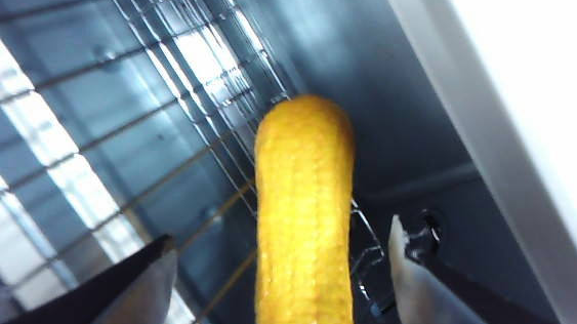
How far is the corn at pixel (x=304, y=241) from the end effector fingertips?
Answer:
about 0.4in
